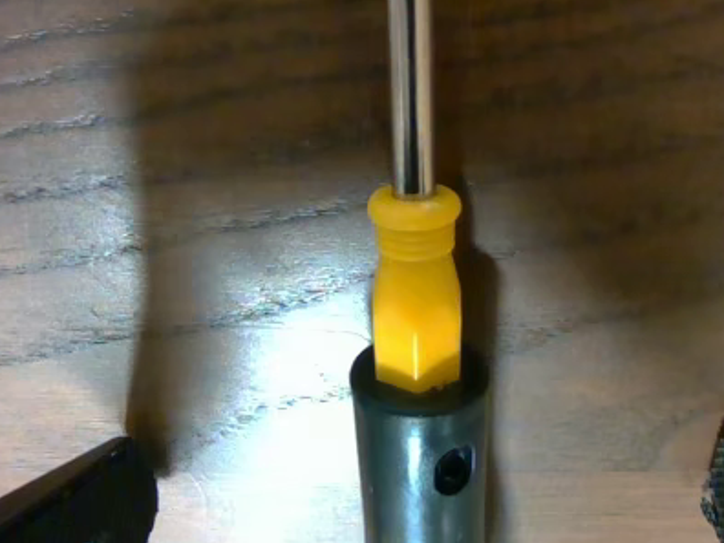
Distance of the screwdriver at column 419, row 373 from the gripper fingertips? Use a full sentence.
From the end effector fingertips to the screwdriver at column 419, row 373 it is 1.3 inches.

